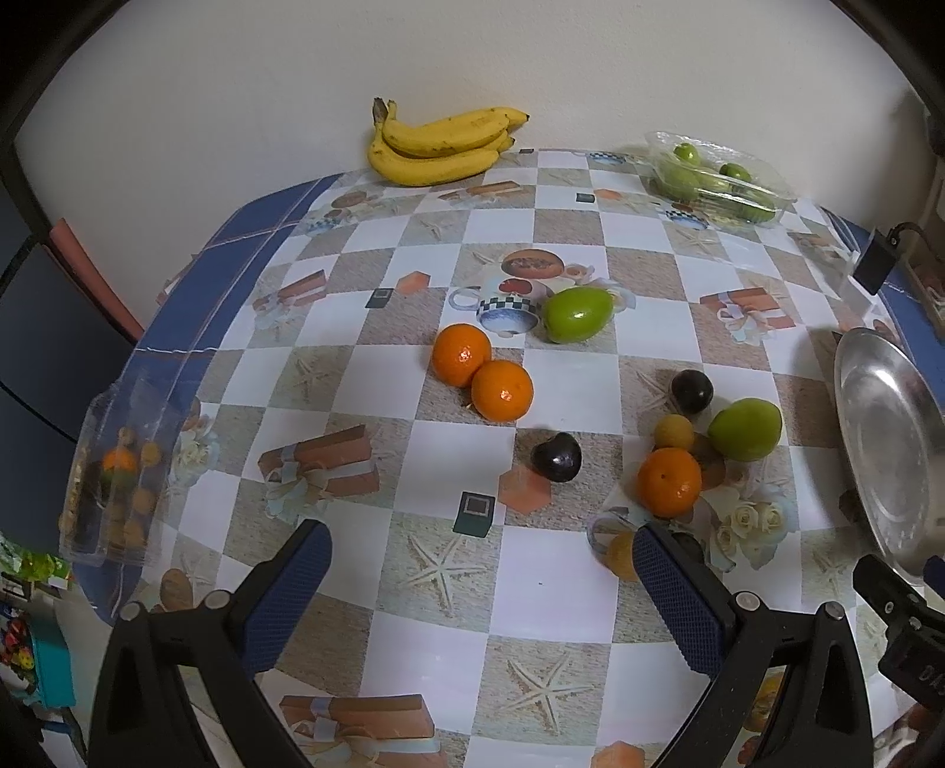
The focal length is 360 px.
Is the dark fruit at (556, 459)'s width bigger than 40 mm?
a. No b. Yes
a
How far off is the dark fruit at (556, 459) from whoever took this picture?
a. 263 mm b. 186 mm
b
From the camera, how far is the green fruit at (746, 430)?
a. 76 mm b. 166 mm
b
